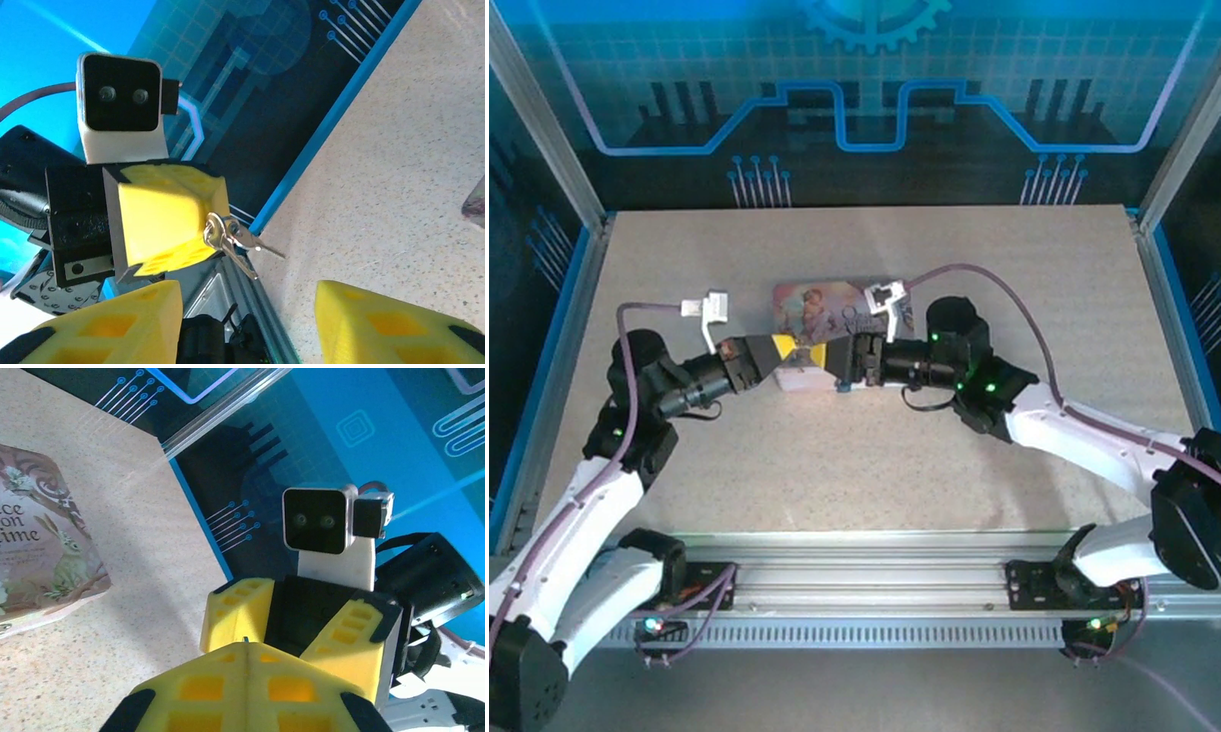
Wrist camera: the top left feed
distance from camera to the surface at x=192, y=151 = 25.1 inches
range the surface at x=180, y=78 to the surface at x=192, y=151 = 5.9 inches
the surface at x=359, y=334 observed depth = 2.4 inches
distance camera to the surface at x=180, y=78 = 23.1 inches
